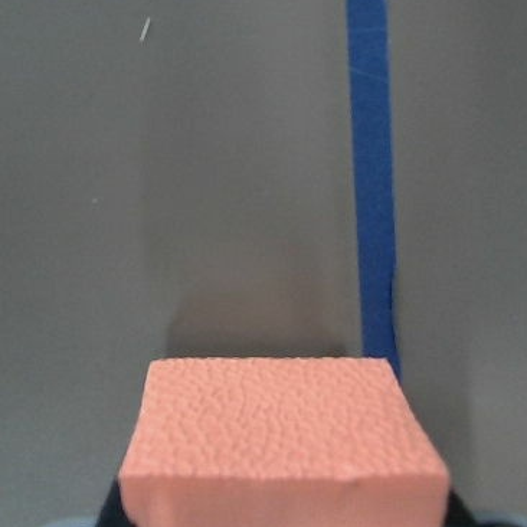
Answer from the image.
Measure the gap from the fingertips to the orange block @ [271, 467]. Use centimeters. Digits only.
3.5
